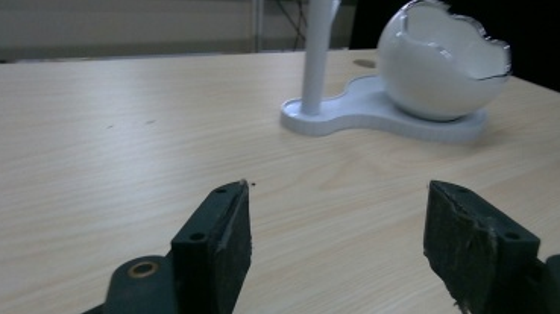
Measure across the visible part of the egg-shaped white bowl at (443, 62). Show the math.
True span ≈ 12.7 cm
Opposite edges: (382, 35), (496, 95)
Span in pixels = √((496 - 382)² + (95 - 35)²) = 129 px
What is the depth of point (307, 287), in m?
0.18
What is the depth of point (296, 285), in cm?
17.7
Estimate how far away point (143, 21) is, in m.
1.38
